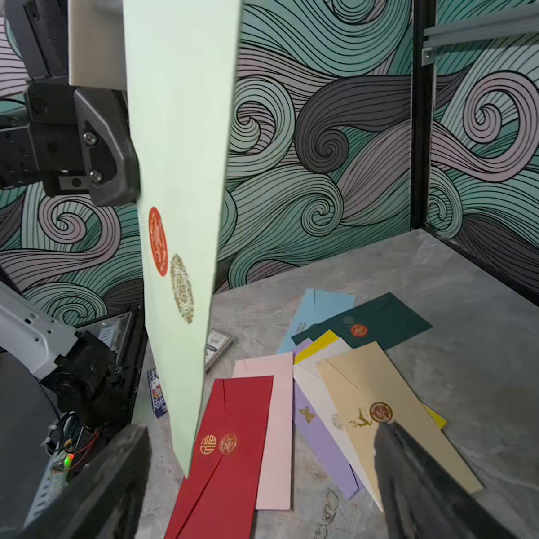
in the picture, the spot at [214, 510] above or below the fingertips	Below.
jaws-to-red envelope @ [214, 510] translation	5.5 cm left, then 33.6 cm down, then 14.9 cm forward.
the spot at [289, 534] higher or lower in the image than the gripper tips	Lower.
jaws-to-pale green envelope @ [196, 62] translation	1.4 cm left, then 9.6 cm up, then 1.7 cm forward.
